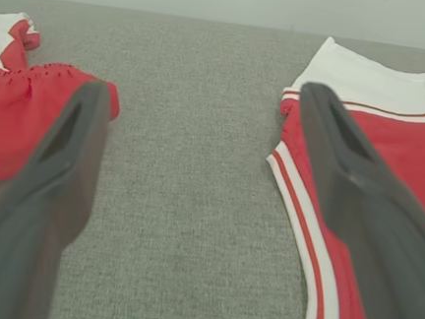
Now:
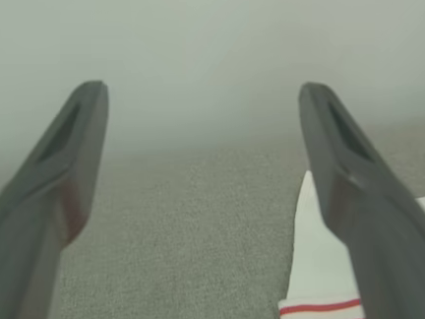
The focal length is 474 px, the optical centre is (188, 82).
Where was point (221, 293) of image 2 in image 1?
[236, 84]
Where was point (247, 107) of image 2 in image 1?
[292, 21]
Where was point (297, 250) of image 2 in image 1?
[304, 76]
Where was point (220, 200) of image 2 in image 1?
[251, 42]
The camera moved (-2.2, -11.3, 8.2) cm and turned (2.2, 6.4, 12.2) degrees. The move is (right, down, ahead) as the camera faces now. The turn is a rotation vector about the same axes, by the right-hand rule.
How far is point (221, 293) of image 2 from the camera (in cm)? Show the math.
In image 1: (236, 84)
Lens distortion: small
With the camera's turn undone = (236, 84) rotated by (-2.2, -6.4, -12.2) degrees = (185, 97)
Disparity in y = 97 − 293 = -196 px
Pixels from centre = 97 − 82 = 15 px
Depth = (focal length × move down − pixels from centre × move ahead) ÷ disparity = (474 × (-11.3) − 15 × 8.2) ÷ (-196) = (-5356.2 − 123) ÷ (-196) = -5479.2 ÷ (-196) = 28.0 cm
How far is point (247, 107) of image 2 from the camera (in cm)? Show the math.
In image 1: (292, 21)
Lens distortion: small
With the camera's turn undone = (292, 21) rotated by (-2.2, -6.4, -12.2) degrees = (225, 26)
Disparity in y = 26 − 107 = -81 px
Pixels from centre = 26 − 82 = -56 px
Depth = (focal length × move down − pixels from centre × move ahead) ÷ disparity = (474 × (-11.3) − (-56) × 8.2) ÷ (-81) = (-5356.2 − (-459.2)) ÷ (-81) = -4897 ÷ (-81) = 60.5 cm
